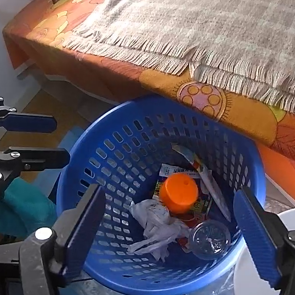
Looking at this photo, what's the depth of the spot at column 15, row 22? approx. 60 cm
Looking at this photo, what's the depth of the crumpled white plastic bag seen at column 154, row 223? approx. 41 cm
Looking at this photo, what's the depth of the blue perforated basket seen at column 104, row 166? approx. 37 cm
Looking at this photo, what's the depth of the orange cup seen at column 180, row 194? approx. 37 cm
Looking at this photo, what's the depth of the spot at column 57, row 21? approx. 44 cm
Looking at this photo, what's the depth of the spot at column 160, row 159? approx. 44 cm
